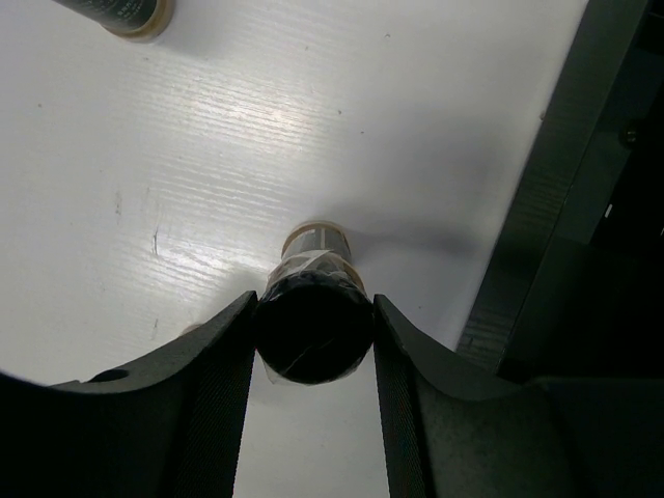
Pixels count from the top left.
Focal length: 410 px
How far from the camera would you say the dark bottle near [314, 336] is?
0.134 meters

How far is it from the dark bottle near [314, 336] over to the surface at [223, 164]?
0.126 meters

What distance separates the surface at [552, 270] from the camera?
0.229 meters

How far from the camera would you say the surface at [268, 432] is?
0.266 meters

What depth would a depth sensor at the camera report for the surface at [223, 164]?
0.220 meters

